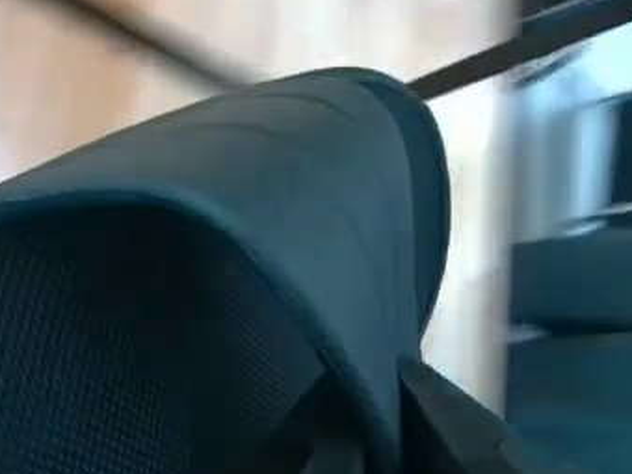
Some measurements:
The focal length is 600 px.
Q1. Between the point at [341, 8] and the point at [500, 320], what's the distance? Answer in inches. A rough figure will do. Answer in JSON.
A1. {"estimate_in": 7}

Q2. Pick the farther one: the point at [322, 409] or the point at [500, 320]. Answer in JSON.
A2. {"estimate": "point at [500, 320]"}

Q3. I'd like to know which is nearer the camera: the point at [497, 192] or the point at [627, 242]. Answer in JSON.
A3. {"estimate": "point at [497, 192]"}

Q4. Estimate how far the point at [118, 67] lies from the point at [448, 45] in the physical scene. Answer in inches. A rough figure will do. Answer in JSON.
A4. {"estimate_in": 8}

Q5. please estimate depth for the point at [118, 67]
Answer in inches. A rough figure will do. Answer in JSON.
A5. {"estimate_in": 8}

